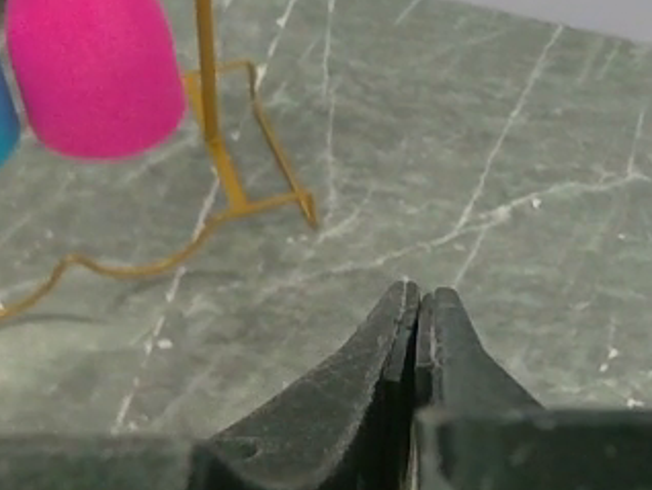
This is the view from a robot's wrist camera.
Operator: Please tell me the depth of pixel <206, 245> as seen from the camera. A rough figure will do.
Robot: 62 centimetres
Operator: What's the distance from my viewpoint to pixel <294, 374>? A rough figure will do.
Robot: 56 centimetres
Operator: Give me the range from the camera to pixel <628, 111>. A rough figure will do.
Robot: 74 centimetres
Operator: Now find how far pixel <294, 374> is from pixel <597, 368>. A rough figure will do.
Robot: 22 centimetres
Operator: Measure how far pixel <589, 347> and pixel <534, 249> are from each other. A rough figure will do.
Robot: 9 centimetres
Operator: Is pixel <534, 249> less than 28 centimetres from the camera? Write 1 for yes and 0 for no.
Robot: 0
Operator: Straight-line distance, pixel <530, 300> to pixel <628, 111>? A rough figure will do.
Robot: 25 centimetres
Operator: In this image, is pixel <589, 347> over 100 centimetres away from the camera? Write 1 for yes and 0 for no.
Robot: 0
